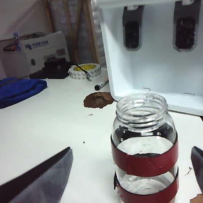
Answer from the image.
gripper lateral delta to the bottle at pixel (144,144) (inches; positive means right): 0.8
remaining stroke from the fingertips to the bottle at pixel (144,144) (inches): 2.1
